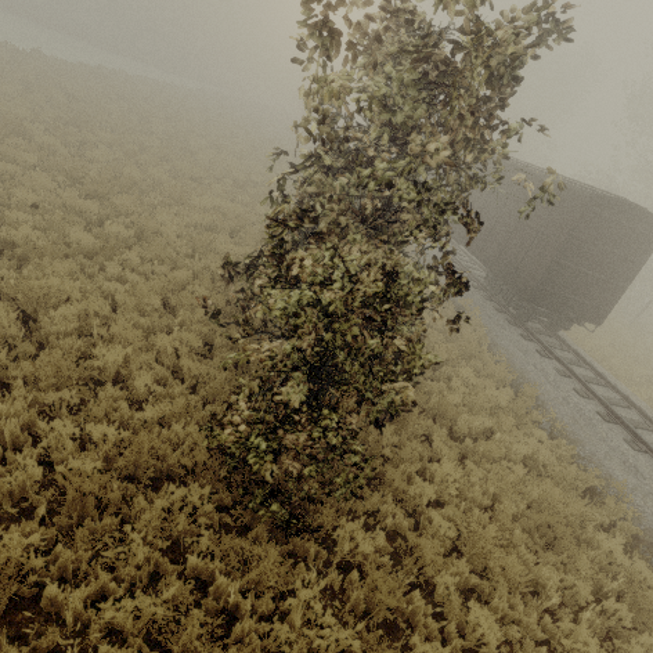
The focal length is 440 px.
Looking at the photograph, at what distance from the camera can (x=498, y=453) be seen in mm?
8327

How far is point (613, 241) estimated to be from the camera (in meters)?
13.3

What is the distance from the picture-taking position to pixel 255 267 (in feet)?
27.0

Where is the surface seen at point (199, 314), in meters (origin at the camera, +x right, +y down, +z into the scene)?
(-2.49, -0.20, 9.17)

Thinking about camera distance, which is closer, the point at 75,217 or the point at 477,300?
the point at 75,217

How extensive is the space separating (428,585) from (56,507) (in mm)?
4698

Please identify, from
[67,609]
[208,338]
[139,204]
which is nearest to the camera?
[67,609]

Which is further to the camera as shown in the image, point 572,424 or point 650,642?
point 572,424

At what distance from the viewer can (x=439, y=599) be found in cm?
550

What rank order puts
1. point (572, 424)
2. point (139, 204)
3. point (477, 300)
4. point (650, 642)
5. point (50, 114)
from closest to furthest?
point (650, 642) → point (572, 424) → point (139, 204) → point (477, 300) → point (50, 114)

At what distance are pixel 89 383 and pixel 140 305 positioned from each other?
7.60ft

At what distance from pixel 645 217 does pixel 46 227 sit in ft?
53.3

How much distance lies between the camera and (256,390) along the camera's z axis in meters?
4.58

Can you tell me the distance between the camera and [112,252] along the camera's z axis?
403 inches

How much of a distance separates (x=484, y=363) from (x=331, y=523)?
8.28 metres

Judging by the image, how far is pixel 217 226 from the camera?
47.4ft

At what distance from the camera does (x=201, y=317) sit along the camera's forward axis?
9346mm

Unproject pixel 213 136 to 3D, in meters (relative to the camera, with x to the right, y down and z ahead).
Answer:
(-6.68, -11.45, 28.48)

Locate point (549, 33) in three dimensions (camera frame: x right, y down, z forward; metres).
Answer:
(3.00, -3.88, 5.91)

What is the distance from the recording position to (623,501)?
827 cm

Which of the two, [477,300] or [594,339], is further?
[594,339]

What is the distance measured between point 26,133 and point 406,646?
1768 cm

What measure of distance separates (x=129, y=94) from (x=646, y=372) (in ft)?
109
